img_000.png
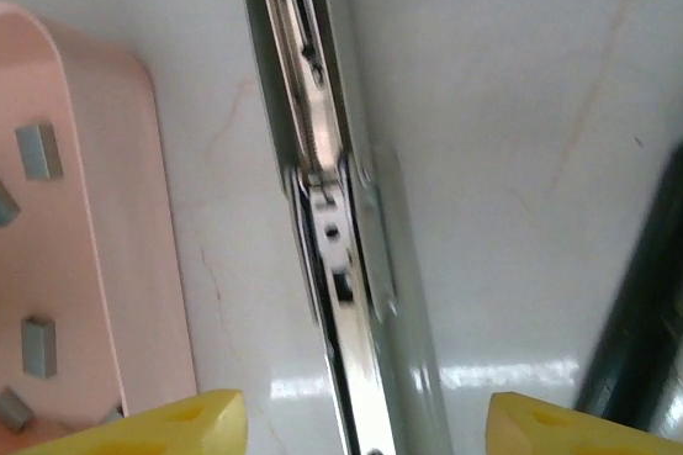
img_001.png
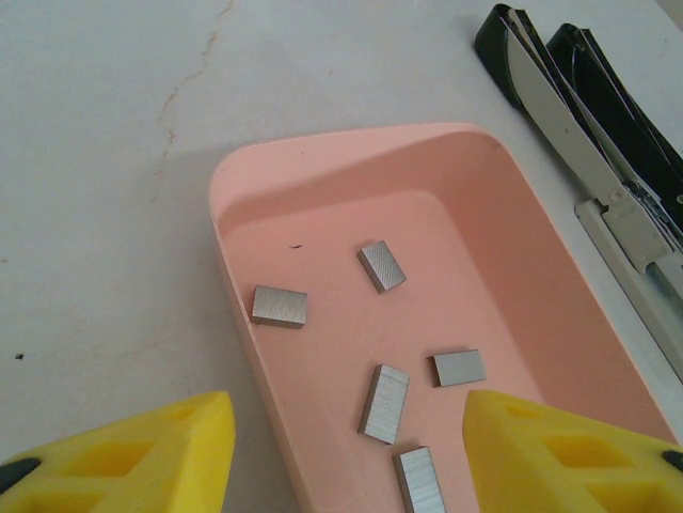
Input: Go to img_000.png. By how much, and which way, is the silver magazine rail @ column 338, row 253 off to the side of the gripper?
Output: Left by 0.8 cm.
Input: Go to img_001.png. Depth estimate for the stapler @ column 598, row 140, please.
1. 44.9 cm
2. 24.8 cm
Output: 2
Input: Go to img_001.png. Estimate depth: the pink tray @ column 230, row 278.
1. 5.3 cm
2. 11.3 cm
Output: 2
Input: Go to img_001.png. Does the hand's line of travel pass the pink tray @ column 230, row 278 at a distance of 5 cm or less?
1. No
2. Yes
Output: 2
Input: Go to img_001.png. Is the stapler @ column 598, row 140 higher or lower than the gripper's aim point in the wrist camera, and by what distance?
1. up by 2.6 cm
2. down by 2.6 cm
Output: 1
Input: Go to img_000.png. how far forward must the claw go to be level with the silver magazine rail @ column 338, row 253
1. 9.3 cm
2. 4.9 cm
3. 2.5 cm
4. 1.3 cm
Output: 2
